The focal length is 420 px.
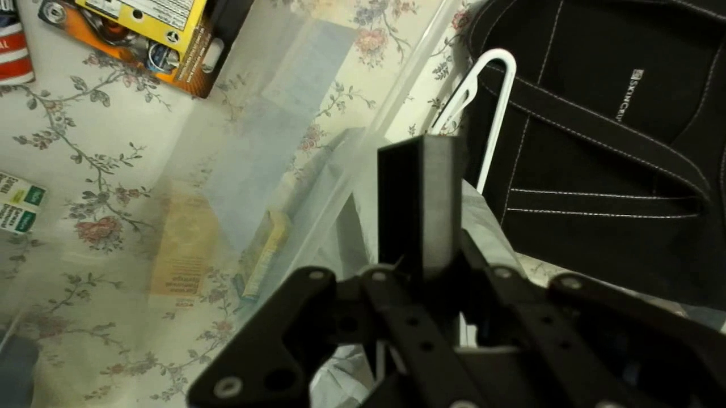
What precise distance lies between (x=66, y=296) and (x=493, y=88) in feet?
1.641

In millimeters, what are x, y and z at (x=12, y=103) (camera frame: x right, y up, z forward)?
(-293, 86, 345)

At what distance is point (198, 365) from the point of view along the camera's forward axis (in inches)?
20.45

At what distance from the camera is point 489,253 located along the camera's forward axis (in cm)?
34.9

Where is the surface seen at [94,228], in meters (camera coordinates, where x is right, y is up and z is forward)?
(-0.269, -0.021, 0.413)

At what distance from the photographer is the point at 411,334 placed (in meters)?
0.094

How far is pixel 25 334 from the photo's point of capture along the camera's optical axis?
415mm

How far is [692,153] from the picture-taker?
0.487 metres

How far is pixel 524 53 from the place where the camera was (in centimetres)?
44.8

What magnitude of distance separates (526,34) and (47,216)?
50.8 cm

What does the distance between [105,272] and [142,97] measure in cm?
18.6

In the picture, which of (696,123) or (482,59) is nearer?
(482,59)

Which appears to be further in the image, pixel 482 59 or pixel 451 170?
pixel 482 59

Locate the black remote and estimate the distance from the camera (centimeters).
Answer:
(417, 199), 13.8 centimeters

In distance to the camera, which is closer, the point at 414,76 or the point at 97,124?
the point at 414,76

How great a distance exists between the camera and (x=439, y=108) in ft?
1.667

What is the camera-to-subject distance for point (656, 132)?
47.4cm

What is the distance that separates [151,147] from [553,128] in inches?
17.01
